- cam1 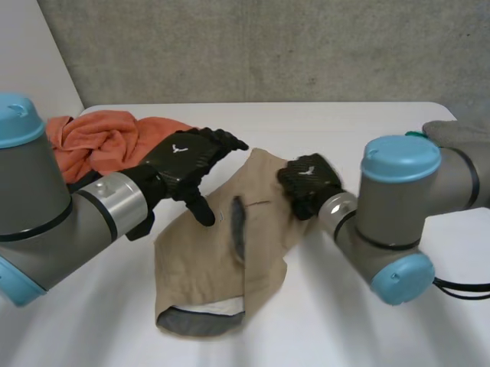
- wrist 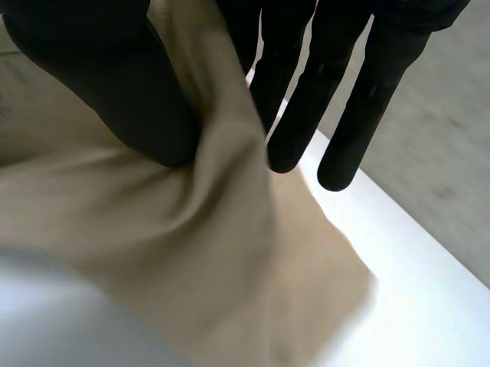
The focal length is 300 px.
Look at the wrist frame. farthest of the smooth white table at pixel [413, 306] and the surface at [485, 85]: the surface at [485, 85]
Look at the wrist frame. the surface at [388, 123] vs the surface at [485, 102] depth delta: 0.090 metres
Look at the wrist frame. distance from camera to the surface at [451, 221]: 0.532 metres
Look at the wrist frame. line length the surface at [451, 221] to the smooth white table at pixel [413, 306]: 0.250 metres
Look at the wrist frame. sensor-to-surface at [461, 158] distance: 0.515 metres
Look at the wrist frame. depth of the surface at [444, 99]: 0.521 metres
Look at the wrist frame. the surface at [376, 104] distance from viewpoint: 0.121 metres
